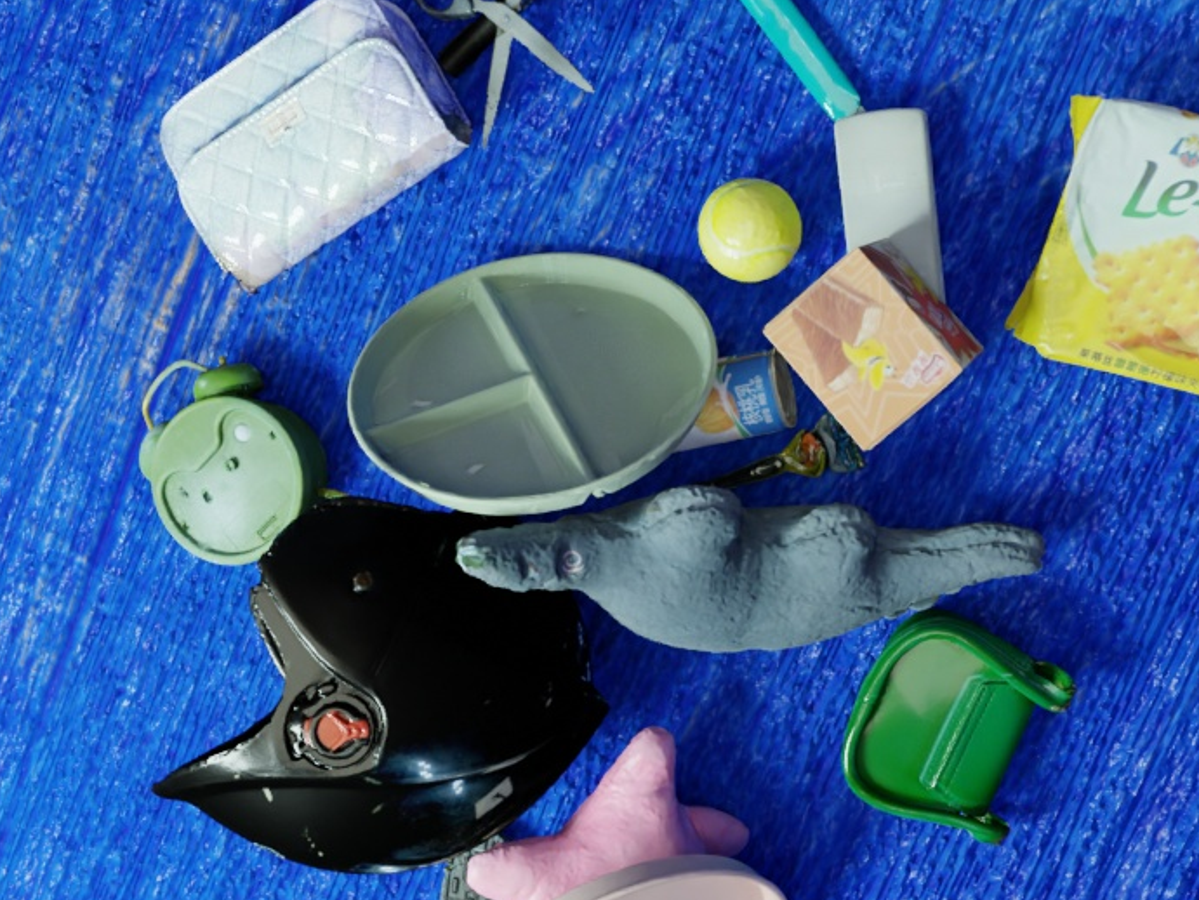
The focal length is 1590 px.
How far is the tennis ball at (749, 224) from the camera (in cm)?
100.3
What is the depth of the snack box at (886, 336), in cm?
95.3
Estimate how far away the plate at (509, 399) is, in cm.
98.7
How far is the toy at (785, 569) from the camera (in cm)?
97.4
